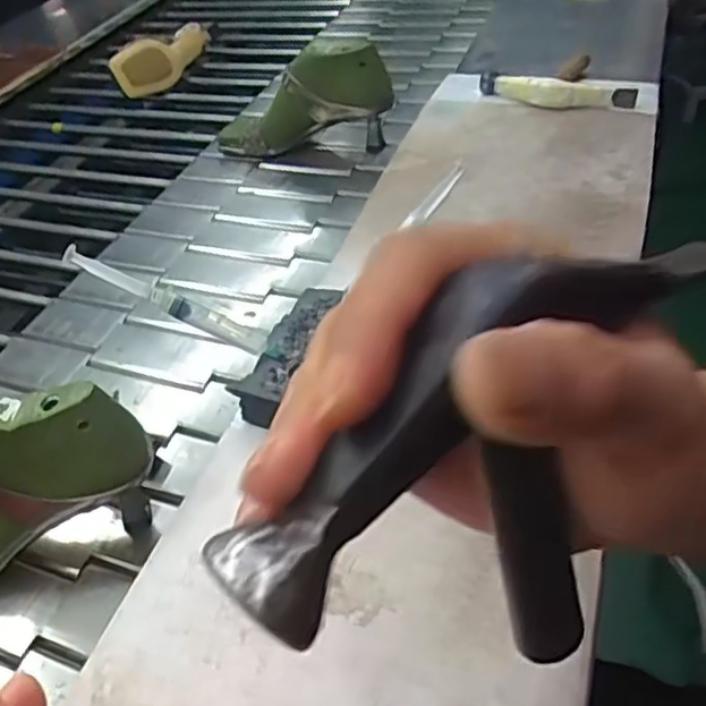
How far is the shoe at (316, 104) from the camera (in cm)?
93.6
